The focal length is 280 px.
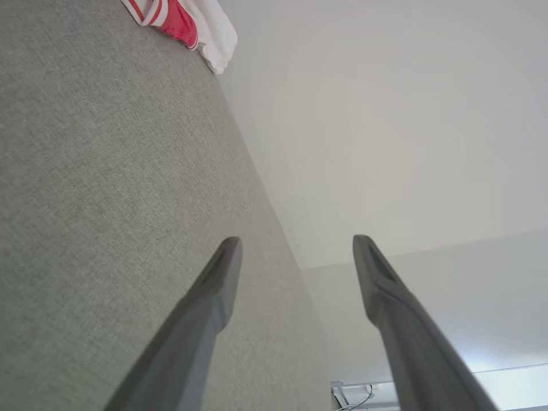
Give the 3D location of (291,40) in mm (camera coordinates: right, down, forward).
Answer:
(28, -273, 448)

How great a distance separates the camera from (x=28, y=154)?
5.18 inches

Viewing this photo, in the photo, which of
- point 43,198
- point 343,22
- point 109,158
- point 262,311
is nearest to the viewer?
point 43,198

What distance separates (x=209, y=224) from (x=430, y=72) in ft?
1.424

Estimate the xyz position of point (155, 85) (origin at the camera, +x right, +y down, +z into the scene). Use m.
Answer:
(-0.092, -0.093, 0.221)

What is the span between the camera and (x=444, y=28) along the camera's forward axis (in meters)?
0.390

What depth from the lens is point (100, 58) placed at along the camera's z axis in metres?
0.176

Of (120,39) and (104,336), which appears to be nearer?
(104,336)

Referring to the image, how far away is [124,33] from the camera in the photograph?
0.202 metres

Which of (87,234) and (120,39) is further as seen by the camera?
(120,39)

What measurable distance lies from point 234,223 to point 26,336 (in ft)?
0.601

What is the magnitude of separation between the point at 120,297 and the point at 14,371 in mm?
52

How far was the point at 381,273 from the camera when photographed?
76mm

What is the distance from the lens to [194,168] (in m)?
0.245

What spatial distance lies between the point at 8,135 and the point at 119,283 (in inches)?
3.42

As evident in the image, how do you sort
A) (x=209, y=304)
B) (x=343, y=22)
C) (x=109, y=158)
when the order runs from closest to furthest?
(x=209, y=304), (x=109, y=158), (x=343, y=22)

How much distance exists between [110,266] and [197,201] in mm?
90

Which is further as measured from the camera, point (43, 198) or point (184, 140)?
point (184, 140)

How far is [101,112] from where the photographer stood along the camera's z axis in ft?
0.558

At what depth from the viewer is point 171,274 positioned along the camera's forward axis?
0.641ft

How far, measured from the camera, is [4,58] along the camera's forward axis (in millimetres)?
127

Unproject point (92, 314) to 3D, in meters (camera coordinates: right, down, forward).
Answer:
(-0.090, 0.054, 0.146)
